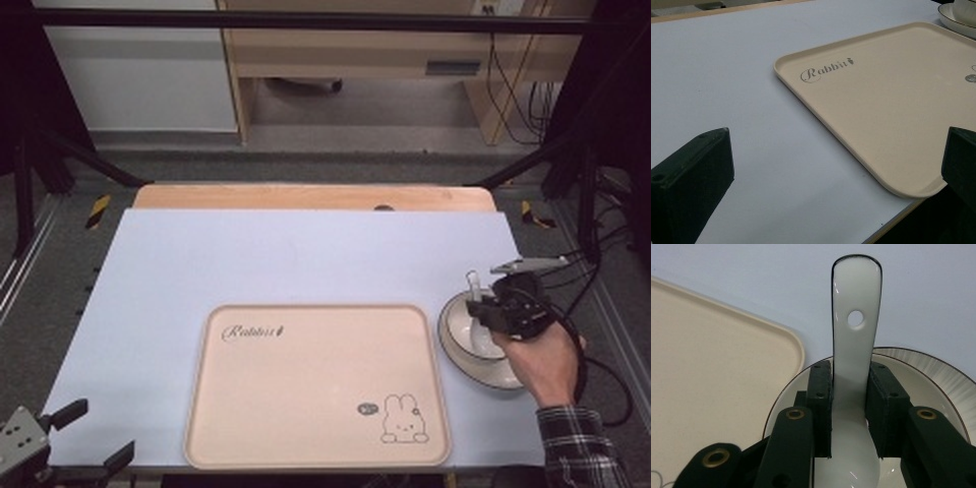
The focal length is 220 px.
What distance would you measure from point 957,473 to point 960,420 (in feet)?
0.273

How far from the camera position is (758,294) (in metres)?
0.257

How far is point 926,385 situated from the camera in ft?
0.429

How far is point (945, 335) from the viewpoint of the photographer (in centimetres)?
21.7

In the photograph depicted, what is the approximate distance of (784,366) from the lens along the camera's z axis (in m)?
0.217

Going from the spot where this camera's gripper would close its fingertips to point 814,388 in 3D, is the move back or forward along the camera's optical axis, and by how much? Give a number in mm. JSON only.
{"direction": "back", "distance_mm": 29}

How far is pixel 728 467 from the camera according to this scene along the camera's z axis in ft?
0.180

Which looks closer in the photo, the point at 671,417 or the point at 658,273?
the point at 671,417

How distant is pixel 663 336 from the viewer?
242mm

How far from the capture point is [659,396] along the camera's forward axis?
0.707 feet

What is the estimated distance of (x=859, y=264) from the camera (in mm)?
72

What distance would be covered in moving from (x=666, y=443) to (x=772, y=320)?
0.486 ft

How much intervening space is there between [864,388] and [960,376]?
0.419 feet

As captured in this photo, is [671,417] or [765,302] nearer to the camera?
[671,417]

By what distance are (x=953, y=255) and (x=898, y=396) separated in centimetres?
27.8

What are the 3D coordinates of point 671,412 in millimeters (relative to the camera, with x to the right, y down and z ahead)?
(-128, 42, 209)

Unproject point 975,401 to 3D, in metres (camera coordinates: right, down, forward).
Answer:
(0.130, 0.028, 0.167)

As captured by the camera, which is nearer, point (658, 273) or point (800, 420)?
point (800, 420)

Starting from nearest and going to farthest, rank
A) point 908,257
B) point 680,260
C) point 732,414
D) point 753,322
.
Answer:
point 732,414 → point 753,322 → point 908,257 → point 680,260

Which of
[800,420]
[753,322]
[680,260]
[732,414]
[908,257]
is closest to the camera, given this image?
[800,420]

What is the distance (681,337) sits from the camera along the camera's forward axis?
240 millimetres

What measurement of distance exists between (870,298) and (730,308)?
20.1cm

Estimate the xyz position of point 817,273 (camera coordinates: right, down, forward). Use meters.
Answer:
(0.005, -0.111, 0.264)

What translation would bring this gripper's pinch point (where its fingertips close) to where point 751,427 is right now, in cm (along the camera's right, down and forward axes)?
(-7.1, 4.7, 8.5)

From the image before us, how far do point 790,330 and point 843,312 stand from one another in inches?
5.87

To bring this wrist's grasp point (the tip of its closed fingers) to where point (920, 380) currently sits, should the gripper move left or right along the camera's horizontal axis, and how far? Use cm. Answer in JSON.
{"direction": "right", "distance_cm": 5.0}

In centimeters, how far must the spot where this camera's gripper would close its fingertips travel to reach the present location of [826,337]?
12.2
